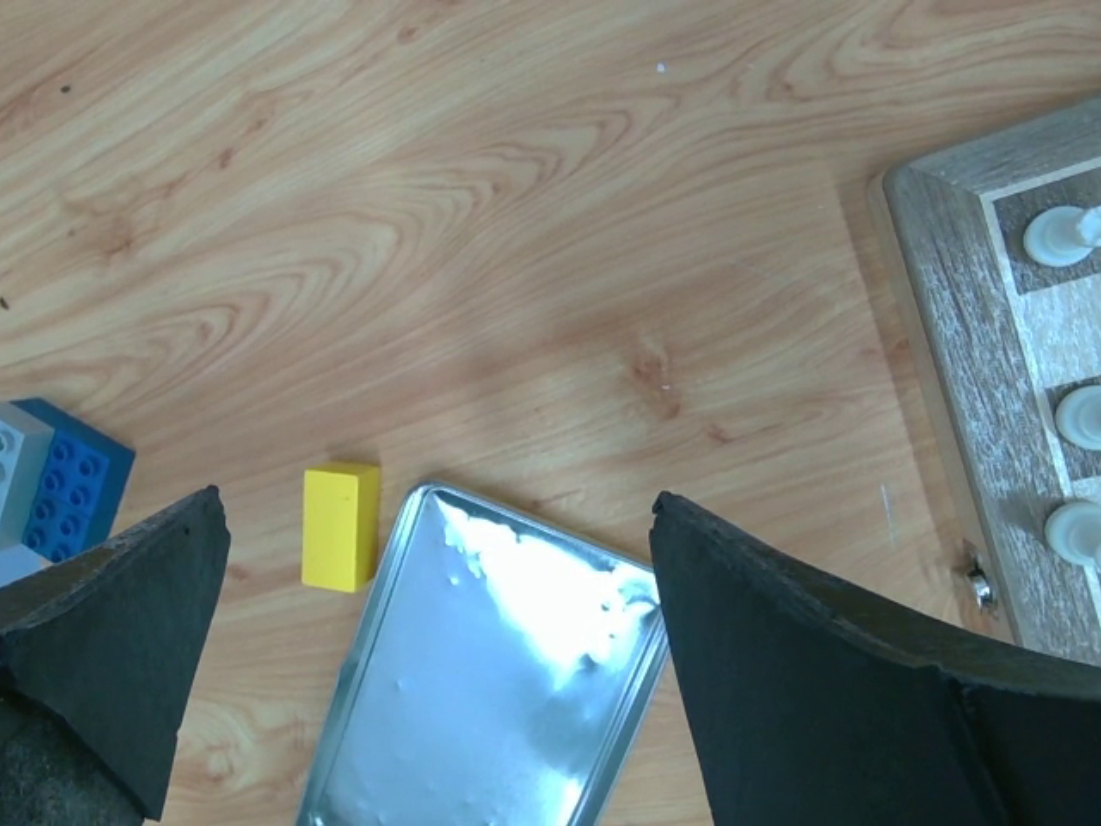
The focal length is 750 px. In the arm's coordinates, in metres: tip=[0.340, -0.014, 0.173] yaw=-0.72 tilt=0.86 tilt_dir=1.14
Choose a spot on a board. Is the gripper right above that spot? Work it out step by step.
Board: at (1026, 331)
Where the gripper would land: (564, 436)
Error right in the image ≈ 0.148 m
Error up in the image ≈ 0.042 m
Image right, in the arm's axes = (cos(yaw), sin(yaw)) = (cos(-0.72), sin(-0.72)) = (0.752, -0.659)
Image up, in the arm's axes = (-sin(yaw), cos(yaw)) = (0.659, 0.752)
Move = error right × image right + error up × image up = 0.148 × (0.752, -0.659) + 0.042 × (0.659, 0.752) = (0.139, -0.066) m
Target = tip + move = (0.340, -0.014) + (0.139, -0.066) = (0.479, -0.080) m
Length of the move = √(0.139² + (-0.066)²) = 0.154 m
Lined up (within 0.02 m)? 0.154 ≥ 0.02, so no
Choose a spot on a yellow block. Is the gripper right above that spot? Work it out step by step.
Yellow block: at (343, 486)
Where the gripper would land: (564, 436)
Error right in the image ≈ -0.085 m
Error up in the image ≈ -0.021 m
Image right, in the arm's axes = (cos(yaw), sin(yaw)) = (cos(-0.72), sin(-0.72)) = (0.752, -0.659)
Image up, in the arm's axes = (-sin(yaw), cos(yaw)) = (0.659, 0.752)
Move = error right × image right + error up × image up = -0.085 × (0.752, -0.659) + (-0.021) × (0.659, 0.752) = (-0.078, 0.040) m
Target = tip + move = (0.340, -0.014) + (-0.078, 0.040) = (0.262, 0.026) m
Length of the move = √((-0.078)² + 0.040²) = 0.088 m
Lined up (within 0.02 m)? 0.088 ≥ 0.02, so no
